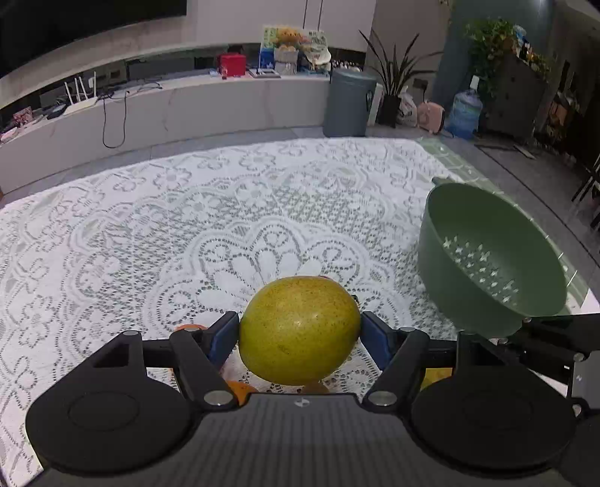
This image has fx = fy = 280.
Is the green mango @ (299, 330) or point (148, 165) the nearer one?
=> The green mango @ (299, 330)
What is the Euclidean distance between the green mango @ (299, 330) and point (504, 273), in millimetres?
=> 331 millimetres
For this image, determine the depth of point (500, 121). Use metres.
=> 2.066 metres
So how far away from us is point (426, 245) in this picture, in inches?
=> 9.5 inches
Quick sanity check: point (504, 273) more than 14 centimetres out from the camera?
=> Yes
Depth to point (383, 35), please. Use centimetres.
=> 145.8 centimetres
